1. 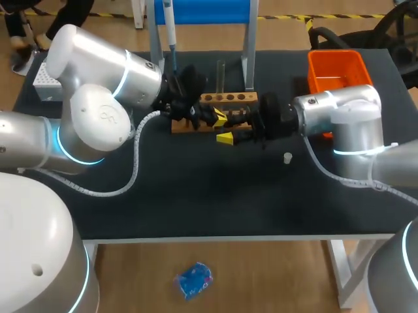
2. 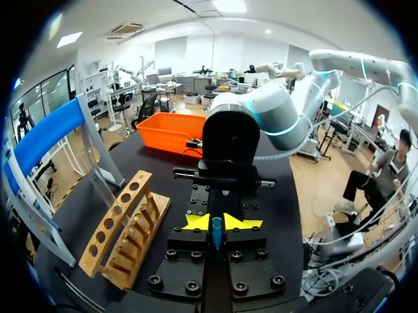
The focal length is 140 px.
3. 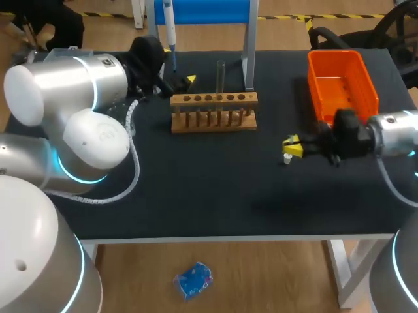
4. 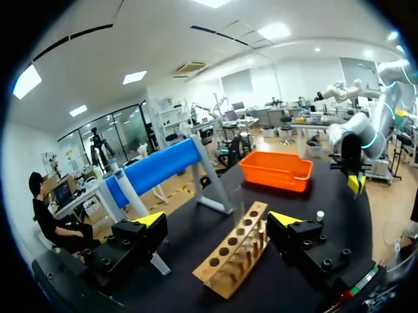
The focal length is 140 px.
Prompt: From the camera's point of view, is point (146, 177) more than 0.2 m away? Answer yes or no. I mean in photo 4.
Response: yes

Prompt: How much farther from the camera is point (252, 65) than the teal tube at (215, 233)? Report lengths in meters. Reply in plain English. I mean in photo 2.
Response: Roughly 1.311 m farther from the camera.

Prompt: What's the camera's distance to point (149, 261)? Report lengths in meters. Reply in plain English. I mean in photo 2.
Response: Depth: 0.193 m.

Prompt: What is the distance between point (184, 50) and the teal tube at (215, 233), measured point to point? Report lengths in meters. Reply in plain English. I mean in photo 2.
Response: They're about 5.919 m apart.

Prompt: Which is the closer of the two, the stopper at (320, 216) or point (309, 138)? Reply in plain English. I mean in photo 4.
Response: The stopper at (320, 216) is closest.

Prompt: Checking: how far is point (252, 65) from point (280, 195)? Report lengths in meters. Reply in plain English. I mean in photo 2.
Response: About 1.728 m.

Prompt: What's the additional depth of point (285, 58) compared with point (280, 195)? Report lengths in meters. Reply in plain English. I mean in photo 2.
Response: Roughly 2.961 m farther from the camera.

